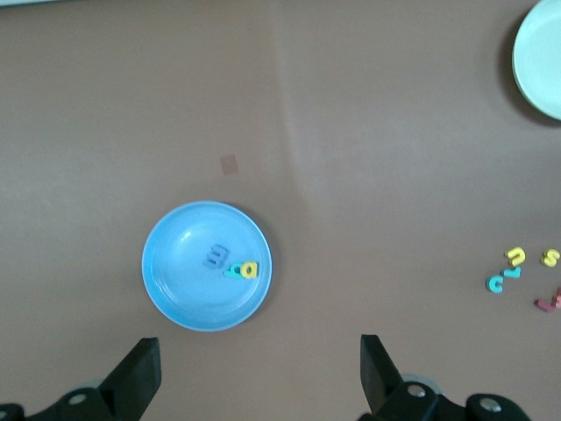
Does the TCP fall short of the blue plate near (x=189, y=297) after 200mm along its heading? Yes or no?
Yes.

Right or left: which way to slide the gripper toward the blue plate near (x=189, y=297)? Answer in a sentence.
To reach the blue plate near (x=189, y=297), the hand has to go left.

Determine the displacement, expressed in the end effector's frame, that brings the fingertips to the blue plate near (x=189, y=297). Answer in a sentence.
The hand-frame displacement from the fingertips to the blue plate near (x=189, y=297) is 138mm left, 102mm down and 363mm forward.

